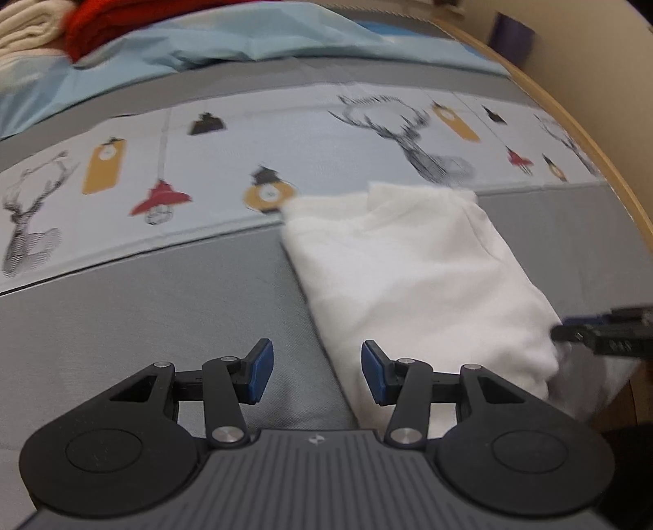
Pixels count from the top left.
<question>i need the depth for the spot at column 87, row 381
I need it in m. Tell me briefly.</question>
<answer>Looks like 0.212 m.</answer>
<question>What is the distance between the camera and the spot at column 351, row 308 (m)? Tell me briefly.</question>
<answer>0.229 m, roughly.</answer>
<question>Seen from the camera, which is farther off, the spot at column 325, row 109 or the spot at column 349, row 257? Tell me briefly.</question>
<answer>The spot at column 325, row 109.</answer>
<question>Who's farther from the camera here, the spot at column 130, row 228 or the spot at column 491, row 198? Tell me briefly.</question>
<answer>The spot at column 491, row 198, I'd say.</answer>
